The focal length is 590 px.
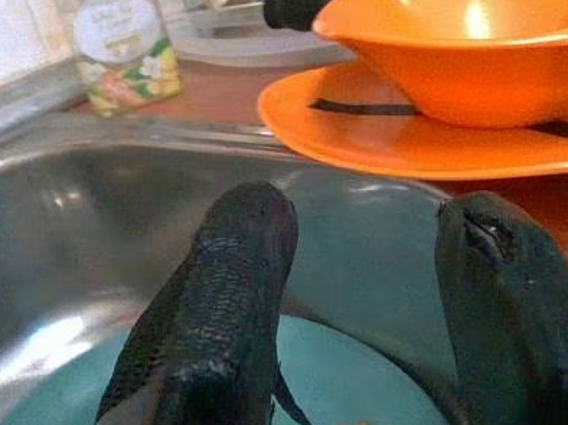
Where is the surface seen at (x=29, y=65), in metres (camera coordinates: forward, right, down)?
(0.515, -0.224, -0.130)

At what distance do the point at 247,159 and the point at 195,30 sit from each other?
0.902 ft

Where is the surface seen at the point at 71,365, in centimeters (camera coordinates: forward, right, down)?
(33.6, -11.8, 8.5)

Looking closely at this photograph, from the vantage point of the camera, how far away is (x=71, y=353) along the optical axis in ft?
1.408

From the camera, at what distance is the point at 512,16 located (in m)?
0.342

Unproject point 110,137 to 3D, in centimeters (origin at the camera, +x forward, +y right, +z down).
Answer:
(40.6, -12.0, -5.2)

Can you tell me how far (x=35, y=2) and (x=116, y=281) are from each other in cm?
26.3

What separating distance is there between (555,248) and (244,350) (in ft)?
0.148

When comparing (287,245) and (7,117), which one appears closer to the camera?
(287,245)

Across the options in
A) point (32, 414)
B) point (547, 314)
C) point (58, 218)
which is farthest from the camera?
point (58, 218)

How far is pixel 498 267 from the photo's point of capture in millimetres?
77

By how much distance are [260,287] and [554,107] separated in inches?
8.64

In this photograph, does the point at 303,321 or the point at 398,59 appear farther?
the point at 303,321

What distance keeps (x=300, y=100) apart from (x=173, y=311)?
0.279 metres

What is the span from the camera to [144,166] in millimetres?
393

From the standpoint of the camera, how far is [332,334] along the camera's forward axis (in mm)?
355

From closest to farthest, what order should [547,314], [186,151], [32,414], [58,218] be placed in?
[547,314], [32,414], [186,151], [58,218]

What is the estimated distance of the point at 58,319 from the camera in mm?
441

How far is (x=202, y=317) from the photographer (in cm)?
6.6

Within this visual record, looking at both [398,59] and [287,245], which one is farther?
[398,59]

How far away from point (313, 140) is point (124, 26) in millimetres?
232

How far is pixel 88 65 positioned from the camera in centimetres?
44.1

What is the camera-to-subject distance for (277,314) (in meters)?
0.079
